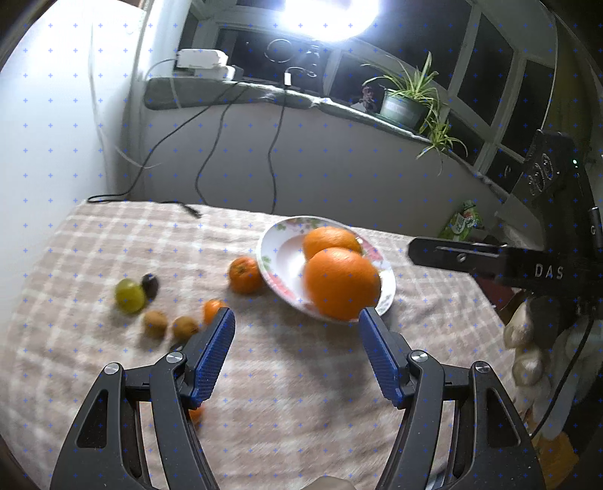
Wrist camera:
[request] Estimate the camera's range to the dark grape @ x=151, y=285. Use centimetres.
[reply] 20.7 cm
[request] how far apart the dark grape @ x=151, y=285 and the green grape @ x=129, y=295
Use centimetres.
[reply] 3.0 cm
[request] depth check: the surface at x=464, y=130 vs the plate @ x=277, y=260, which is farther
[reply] The surface at x=464, y=130
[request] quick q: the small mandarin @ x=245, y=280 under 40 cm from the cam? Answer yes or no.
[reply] Yes
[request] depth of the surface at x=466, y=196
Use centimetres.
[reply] 78.2 cm
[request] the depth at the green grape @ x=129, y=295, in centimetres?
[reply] 18.0 cm
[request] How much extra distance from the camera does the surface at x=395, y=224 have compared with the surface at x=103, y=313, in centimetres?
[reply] 65.2 cm
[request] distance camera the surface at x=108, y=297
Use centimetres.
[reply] 18.6 cm
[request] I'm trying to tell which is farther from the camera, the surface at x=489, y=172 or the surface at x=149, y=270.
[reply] The surface at x=489, y=172
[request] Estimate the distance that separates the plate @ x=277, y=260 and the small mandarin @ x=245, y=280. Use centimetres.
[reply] 5.7 cm
